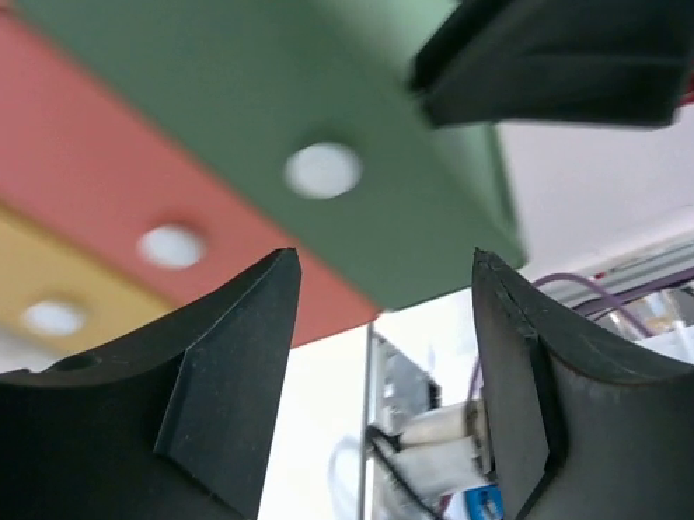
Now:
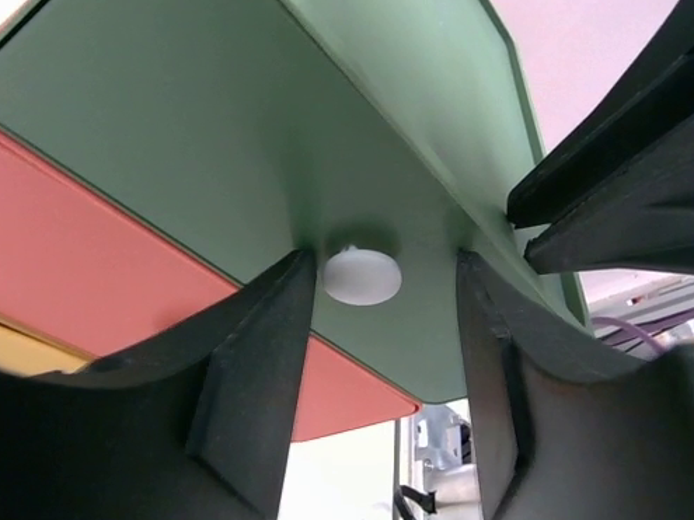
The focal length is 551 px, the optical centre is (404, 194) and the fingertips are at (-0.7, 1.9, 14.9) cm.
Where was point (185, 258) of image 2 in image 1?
[187, 157]
